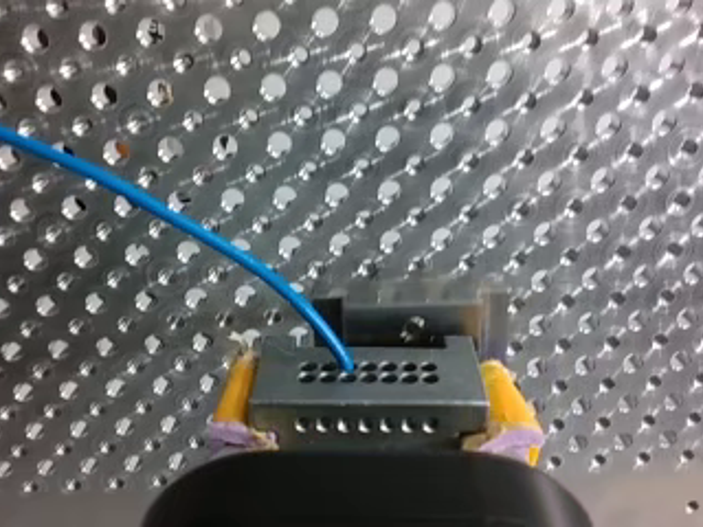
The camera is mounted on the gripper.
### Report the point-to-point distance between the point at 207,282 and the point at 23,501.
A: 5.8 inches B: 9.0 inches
A

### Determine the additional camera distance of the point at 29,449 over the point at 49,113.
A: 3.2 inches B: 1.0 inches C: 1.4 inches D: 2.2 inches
D

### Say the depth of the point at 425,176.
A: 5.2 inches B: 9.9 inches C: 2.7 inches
B

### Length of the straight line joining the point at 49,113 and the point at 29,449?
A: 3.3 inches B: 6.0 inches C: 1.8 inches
B

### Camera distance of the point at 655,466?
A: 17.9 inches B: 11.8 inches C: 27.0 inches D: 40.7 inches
B

